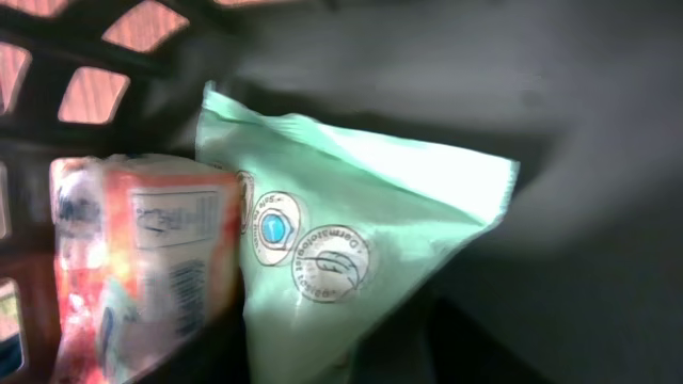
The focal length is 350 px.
Vertical offset of the teal packet w.r.t. gripper axis, end-effector frame. [inches] Up 1.5 in.
